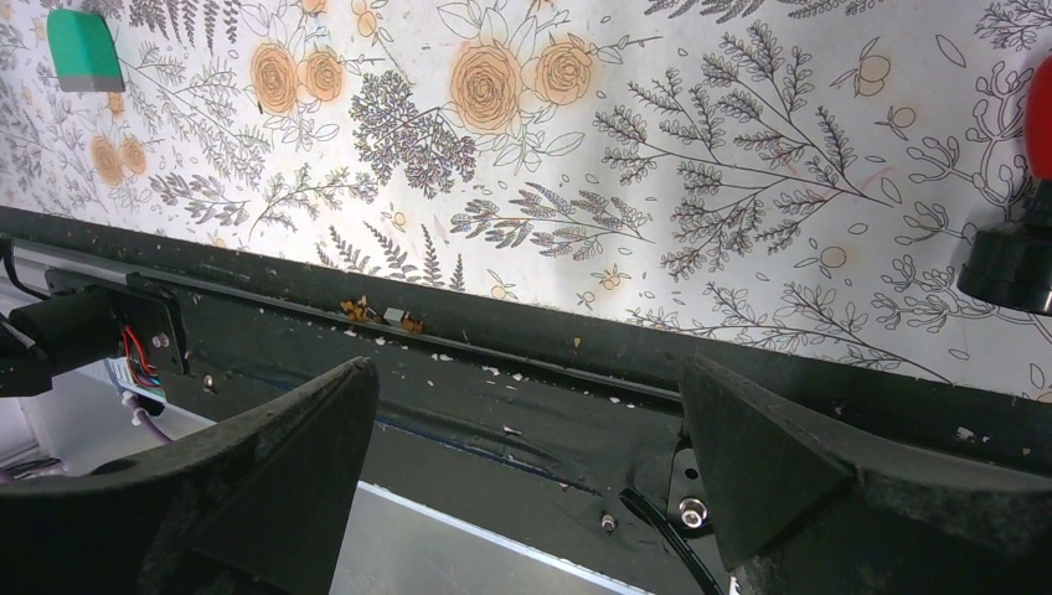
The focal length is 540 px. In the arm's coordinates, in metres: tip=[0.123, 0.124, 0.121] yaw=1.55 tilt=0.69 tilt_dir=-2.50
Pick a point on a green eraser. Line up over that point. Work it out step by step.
Green eraser: pixel (78, 34)
Spot straight below the gripper: (647, 264)
Offset right in the image ≈ -0.393 m
Offset up in the image ≈ 0.120 m
Image right, in the arm's axes = (cos(yaw), sin(yaw)) = (cos(1.55), sin(1.55)) = (0.021, 1.000)
Image up, in the arm's axes = (-sin(yaw), cos(yaw)) = (-1.000, 0.021)
Move = offset right × image right + offset up × image up = -0.393 × (0.021, 1.000) + 0.120 × (-1.000, 0.021) = (-0.128, -0.390) m
Goal = tip + move = (0.123, 0.124) + (-0.128, -0.390) = (-0.005, -0.266) m
Length of the move = √((-0.128)² + (-0.390)²) = 0.410 m
Already lined up (within 0.02 m)? 0.410 ≥ 0.02, so no
